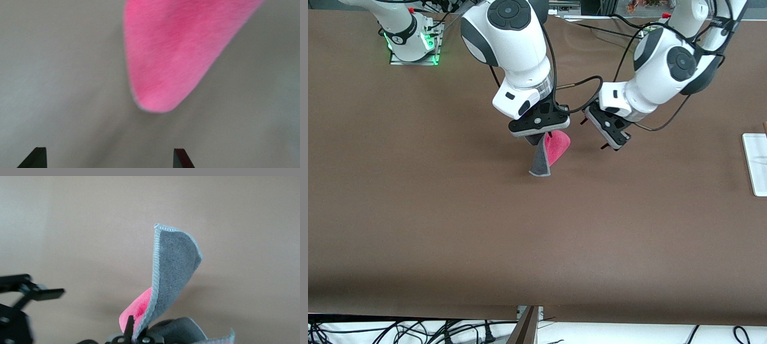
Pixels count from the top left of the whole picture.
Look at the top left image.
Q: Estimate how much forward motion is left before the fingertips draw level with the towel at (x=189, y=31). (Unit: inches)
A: 0.6in
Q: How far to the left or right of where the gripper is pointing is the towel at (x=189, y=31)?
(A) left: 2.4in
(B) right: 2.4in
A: (B) right: 2.4in
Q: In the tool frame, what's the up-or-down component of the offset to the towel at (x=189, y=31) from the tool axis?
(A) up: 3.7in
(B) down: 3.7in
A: (A) up: 3.7in
